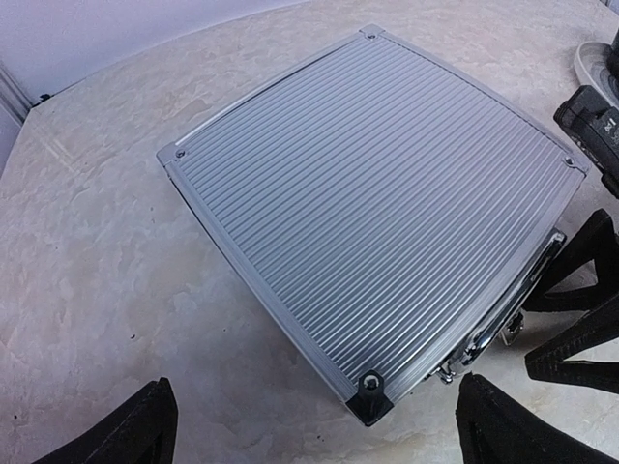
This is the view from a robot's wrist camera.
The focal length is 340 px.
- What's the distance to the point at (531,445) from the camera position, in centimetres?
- 5.3 cm.
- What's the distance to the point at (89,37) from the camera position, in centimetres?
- 39.2 cm.
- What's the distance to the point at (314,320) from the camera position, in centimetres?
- 14.6 cm.
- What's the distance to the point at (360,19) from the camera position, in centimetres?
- 37.0 cm.
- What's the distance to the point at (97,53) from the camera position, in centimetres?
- 42.2 cm.
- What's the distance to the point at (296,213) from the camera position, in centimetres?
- 17.2 cm.
